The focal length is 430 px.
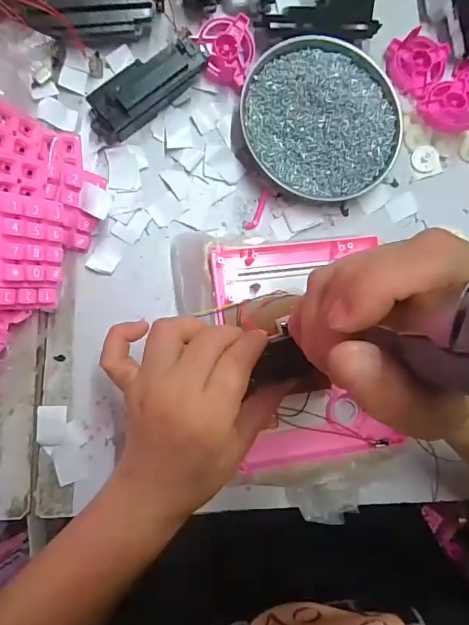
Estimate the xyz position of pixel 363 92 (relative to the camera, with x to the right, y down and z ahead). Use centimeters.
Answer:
(10.7, -18.2, 35.3)

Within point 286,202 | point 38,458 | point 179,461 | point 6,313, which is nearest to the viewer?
point 179,461

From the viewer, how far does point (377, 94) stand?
361 millimetres

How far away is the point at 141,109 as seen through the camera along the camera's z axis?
1.064 ft

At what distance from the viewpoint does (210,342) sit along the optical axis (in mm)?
259

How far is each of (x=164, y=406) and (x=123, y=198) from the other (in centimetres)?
18.3

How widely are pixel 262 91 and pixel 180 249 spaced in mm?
149

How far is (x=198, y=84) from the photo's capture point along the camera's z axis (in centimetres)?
35.6

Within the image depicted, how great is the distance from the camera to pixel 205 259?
0.318 meters

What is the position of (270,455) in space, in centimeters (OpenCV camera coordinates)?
(2.7, 10.7, 31.8)

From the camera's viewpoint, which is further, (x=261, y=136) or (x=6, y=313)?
(x=261, y=136)

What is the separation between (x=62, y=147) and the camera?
314 mm

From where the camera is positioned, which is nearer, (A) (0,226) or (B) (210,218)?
(A) (0,226)

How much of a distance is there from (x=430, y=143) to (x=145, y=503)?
0.380m

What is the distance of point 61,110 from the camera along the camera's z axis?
33.7 cm

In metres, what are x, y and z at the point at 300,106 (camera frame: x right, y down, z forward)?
(0.055, -0.170, 0.352)

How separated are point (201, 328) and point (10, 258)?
0.423 ft

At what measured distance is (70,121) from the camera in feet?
1.121

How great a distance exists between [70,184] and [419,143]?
0.302 metres

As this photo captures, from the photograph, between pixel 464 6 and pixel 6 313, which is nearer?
pixel 6 313

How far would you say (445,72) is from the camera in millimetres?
396

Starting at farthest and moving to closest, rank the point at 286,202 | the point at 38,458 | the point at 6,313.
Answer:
1. the point at 286,202
2. the point at 38,458
3. the point at 6,313
